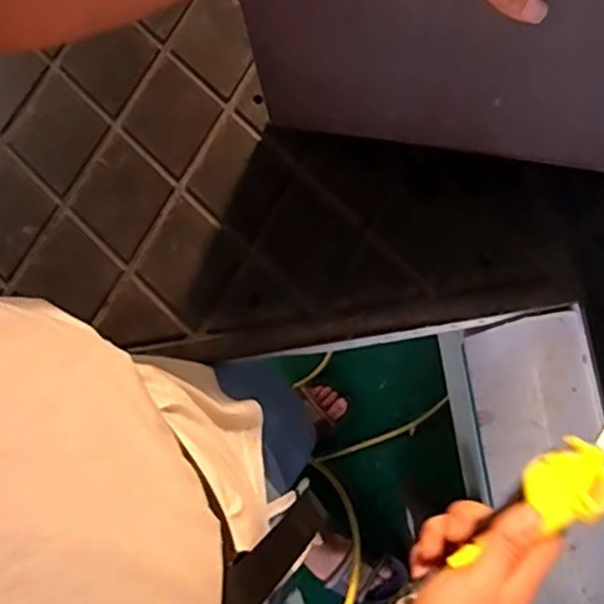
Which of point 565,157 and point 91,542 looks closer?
point 91,542

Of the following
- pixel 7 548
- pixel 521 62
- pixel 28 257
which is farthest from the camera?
pixel 28 257

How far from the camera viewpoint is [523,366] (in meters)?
0.652

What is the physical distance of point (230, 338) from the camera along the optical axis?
628 millimetres

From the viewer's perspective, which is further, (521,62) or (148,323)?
(148,323)

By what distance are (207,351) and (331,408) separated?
2.795ft

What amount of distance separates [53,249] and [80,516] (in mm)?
412

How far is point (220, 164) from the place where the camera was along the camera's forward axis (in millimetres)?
657

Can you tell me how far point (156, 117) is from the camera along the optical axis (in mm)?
677

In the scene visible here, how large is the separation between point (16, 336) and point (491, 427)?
1.731ft

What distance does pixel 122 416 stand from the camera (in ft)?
1.257

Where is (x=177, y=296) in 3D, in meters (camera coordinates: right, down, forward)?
(-0.115, -0.007, 0.640)

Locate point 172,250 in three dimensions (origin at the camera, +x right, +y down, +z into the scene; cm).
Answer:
(-12.1, -5.1, 64.8)

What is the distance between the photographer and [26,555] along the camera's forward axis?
263 millimetres

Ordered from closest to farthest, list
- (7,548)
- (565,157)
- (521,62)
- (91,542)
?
(7,548) → (91,542) → (521,62) → (565,157)

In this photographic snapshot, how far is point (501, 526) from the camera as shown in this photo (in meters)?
0.428

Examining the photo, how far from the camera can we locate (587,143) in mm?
563

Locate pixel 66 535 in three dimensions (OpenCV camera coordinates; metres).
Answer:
(-0.094, 0.094, 0.287)

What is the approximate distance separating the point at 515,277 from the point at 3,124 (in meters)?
0.527

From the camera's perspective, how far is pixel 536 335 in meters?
0.642

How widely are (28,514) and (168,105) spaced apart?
494 mm

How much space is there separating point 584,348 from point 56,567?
499 mm

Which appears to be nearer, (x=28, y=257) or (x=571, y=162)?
(x=571, y=162)
